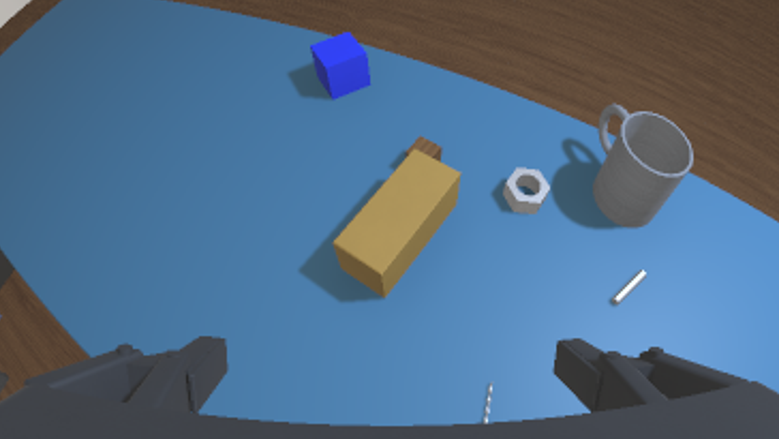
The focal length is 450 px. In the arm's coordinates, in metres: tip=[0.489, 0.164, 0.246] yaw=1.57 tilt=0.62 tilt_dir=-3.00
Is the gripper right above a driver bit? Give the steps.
Driver bit: pixel (630, 288)
Going straight down, the gripper lands at: (403, 425)
Offset right in the picture ≈ 0.211 m
Offset up in the picture ≈ 0.103 m
Picture right, in the arm's axes = (cos(yaw), sin(yaw)) = (cos(1.57), sin(1.57)) = (0.001, 1.000)
Picture up, in the arm's axes = (-sin(yaw), cos(yaw)) = (-1.000, 0.001)
Move = offset right × picture right + offset up × picture up = 0.211 × (0.001, 1.000) + 0.103 × (-1.000, 0.001) = (-0.103, 0.211) m
Target = tip + move = (0.489, 0.164) + (-0.103, 0.211) = (0.386, 0.375) m
Length of the move = √((-0.103)² + 0.211²) = 0.235 m
Lined up (within 0.02 m)? 0.235 ≥ 0.02, so no
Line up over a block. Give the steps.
Block: pixel (399, 221)
Going straight down, the gripper lands at: (403, 425)
Offset right in the picture ≈ 0.000 m
Offset up in the picture ≈ 0.156 m
Picture right, in the arm's axes = (cos(yaw), sin(yaw)) = (cos(1.57), sin(1.57)) = (0.001, 1.000)
Picture up, in the arm's axes = (-sin(yaw), cos(yaw)) = (-1.000, 0.001)
Move = offset right × picture right + offset up × picture up = 0.000 × (0.001, 1.000) + 0.156 × (-1.000, 0.001) = (-0.156, 0.000) m
Target = tip + move = (0.489, 0.164) + (-0.156, 0.000) = (0.333, 0.164) m
Length of the move = √((-0.156)² + 0.000²) = 0.156 m
Lined up to begin with (within 0.02 m)? 0.156 ≥ 0.02, so no
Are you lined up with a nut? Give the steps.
Nut: pixel (531, 185)
Going straight down, the gripper lands at: (403, 425)
Offset right in the picture ≈ 0.134 m
Offset up in the picture ≈ 0.219 m
Picture right, in the arm's axes = (cos(yaw), sin(yaw)) = (cos(1.57), sin(1.57)) = (0.001, 1.000)
Picture up, in the arm's axes = (-sin(yaw), cos(yaw)) = (-1.000, 0.001)
Move = offset right × picture right + offset up × picture up = 0.134 × (0.001, 1.000) + 0.219 × (-1.000, 0.001) = (-0.219, 0.134) m
Target = tip + move = (0.489, 0.164) + (-0.219, 0.134) = (0.270, 0.298) m
Length of the move = √((-0.219)² + 0.134²) = 0.257 m
Lined up (within 0.02 m)? 0.257 ≥ 0.02, so no
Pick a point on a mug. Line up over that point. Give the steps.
Mug: pixel (628, 178)
Going straight down, the gripper lands at: (403, 425)
Offset right in the picture ≈ 0.208 m
Offset up in the picture ≈ 0.184 m
Picture right, in the arm's axes = (cos(yaw), sin(yaw)) = (cos(1.57), sin(1.57)) = (0.001, 1.000)
Picture up, in the arm's axes = (-sin(yaw), cos(yaw)) = (-1.000, 0.001)
Move = offset right × picture right + offset up × picture up = 0.208 × (0.001, 1.000) + 0.184 × (-1.000, 0.001) = (-0.184, 0.208) m
Target = tip + move = (0.489, 0.164) + (-0.184, 0.208) = (0.305, 0.372) m
Length of the move = √((-0.184)² + 0.208²) = 0.278 m
Lined up to begin with (within 0.02 m)? 0.278 ≥ 0.02, so no
